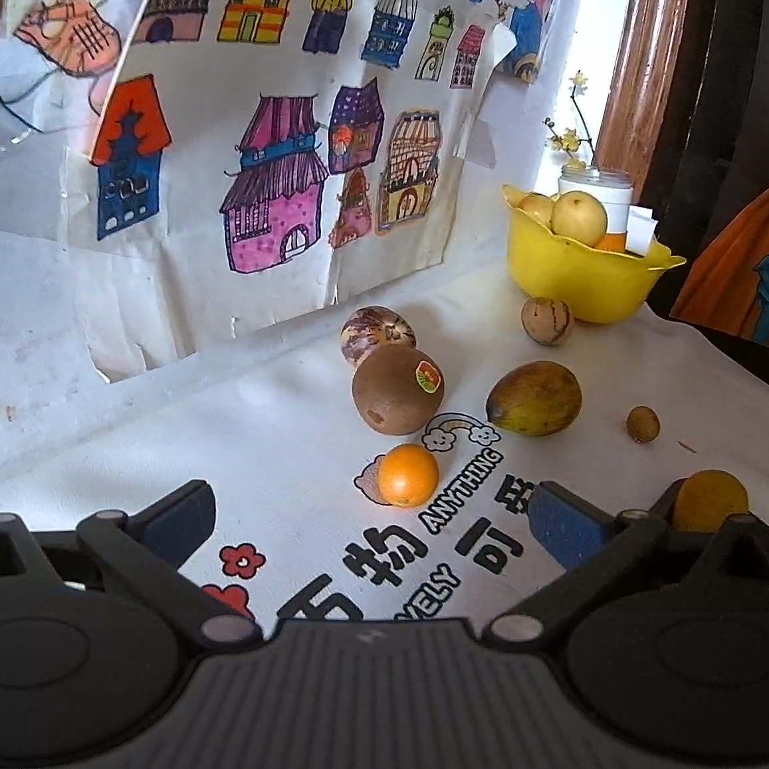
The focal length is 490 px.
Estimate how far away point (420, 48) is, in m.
0.317
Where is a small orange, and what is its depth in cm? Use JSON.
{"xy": [407, 474], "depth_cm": 25.7}
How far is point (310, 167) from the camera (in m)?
0.298
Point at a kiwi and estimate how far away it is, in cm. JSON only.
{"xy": [397, 390], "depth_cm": 29.1}
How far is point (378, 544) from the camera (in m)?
0.246
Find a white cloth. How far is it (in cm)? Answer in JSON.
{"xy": [234, 456], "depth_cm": 27.5}
